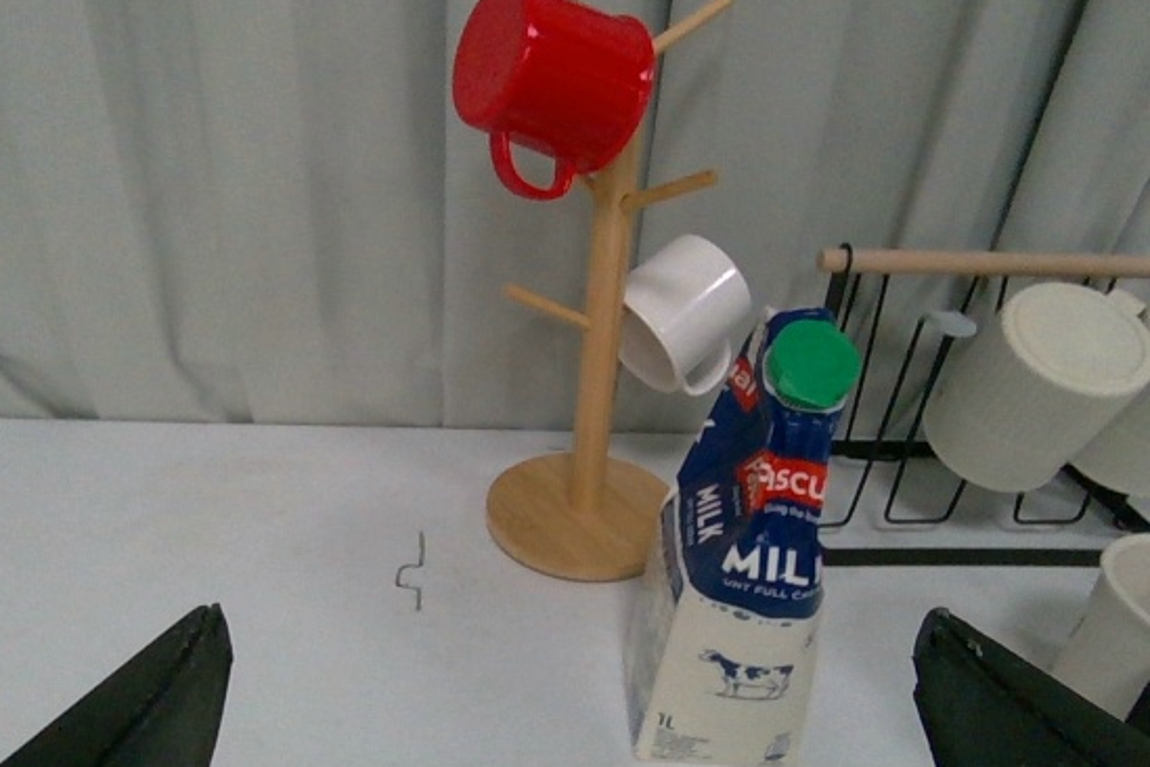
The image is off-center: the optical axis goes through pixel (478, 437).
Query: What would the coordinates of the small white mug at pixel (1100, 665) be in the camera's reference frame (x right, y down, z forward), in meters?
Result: (0.283, 0.103, 0.377)
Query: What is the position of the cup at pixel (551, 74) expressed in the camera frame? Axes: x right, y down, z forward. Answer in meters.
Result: (0.031, -0.156, 0.356)
